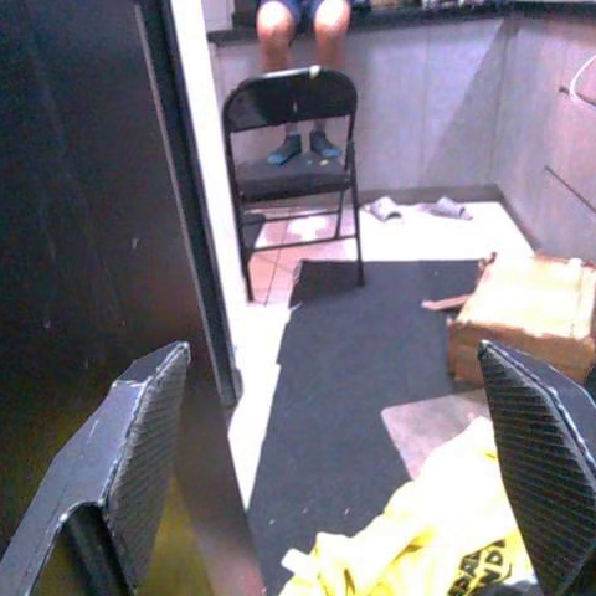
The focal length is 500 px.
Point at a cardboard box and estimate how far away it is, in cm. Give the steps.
Location: (534, 304)
Edge pixels: (455, 319), (595, 319)
Span in the image = 595 - 455 = 140 px
Actual span ≈ 27.3 cm
Depth = focal length * actual span / span in the image = 500 * 27.3 / 140 = 97.5 cm
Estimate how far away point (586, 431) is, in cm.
7.5
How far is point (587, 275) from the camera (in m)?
1.12
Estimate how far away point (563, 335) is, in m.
0.98
